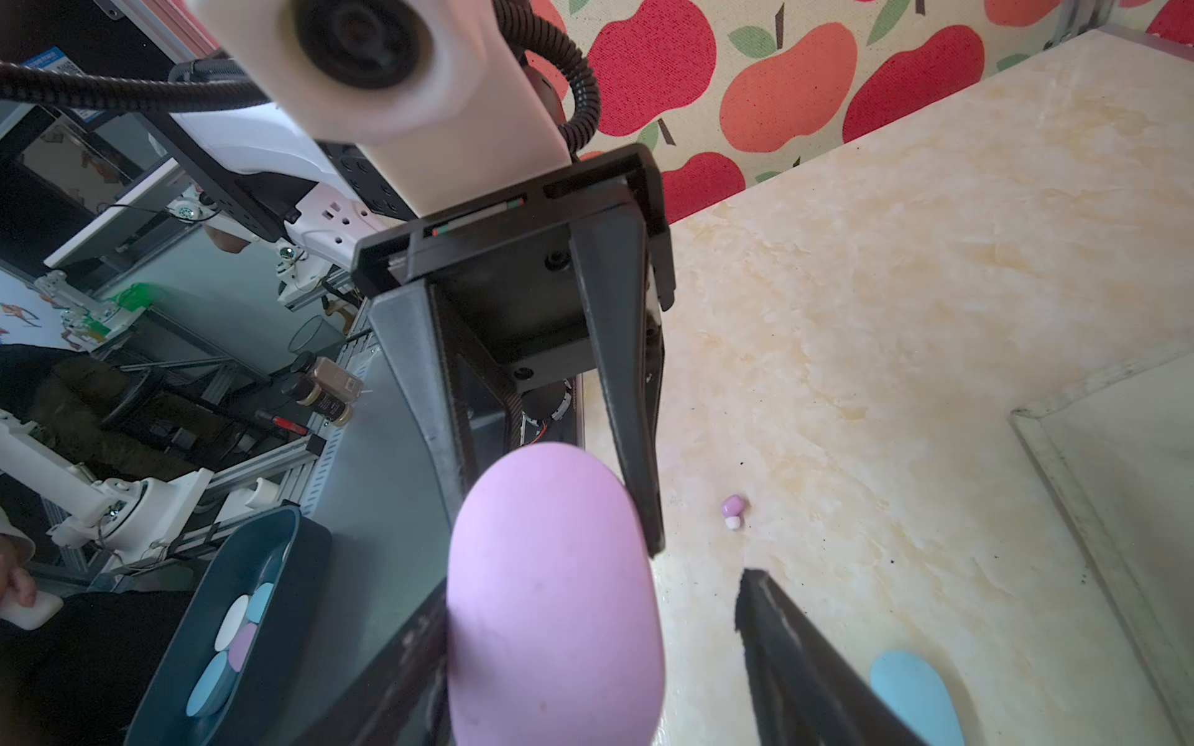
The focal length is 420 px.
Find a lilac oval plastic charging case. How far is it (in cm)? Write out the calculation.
Position in the image: (553, 612)
Edge pixels: (446, 594), (654, 594)
Apparent size = 654 - 446 = 208 px
Real size: about 4.2 cm
Depth = focal length * real size / apparent size = 420 * 4.2 / 208 = 8.5 cm
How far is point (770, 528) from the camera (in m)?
0.35
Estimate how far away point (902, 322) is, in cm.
40.4
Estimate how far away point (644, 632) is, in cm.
8.0
